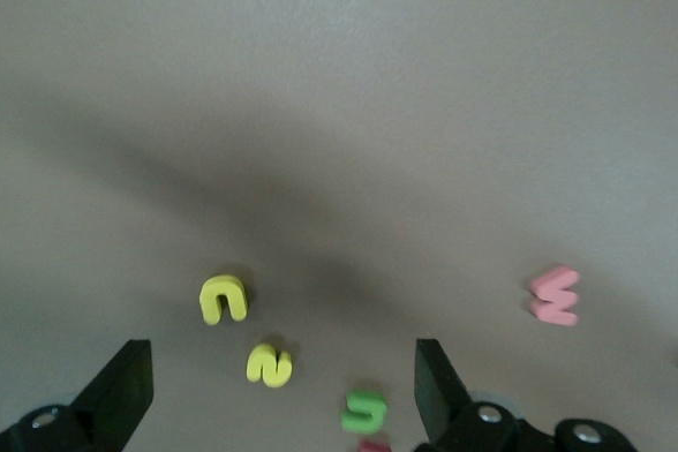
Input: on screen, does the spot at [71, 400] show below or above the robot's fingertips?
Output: In the picture, the spot at [71, 400] is below the robot's fingertips.
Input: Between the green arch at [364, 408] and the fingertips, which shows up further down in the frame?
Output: In the frame, the green arch at [364, 408] appears further down.
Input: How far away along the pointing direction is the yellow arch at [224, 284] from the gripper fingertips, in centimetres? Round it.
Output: Roughly 7 cm.
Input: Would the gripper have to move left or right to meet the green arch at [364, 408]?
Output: That's right.
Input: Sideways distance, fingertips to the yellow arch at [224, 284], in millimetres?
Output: It's 37 mm left.
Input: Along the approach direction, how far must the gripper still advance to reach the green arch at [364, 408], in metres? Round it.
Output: Estimated 0.09 m.
